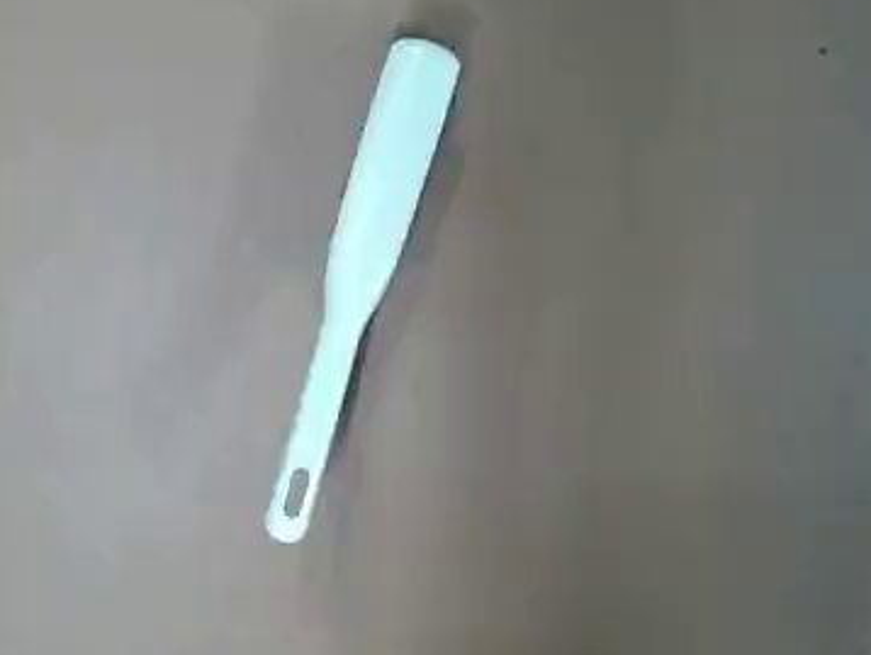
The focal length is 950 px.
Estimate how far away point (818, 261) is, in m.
0.560
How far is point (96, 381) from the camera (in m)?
0.585
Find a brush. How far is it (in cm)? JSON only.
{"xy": [371, 220], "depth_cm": 50.6}
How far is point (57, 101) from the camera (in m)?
0.540
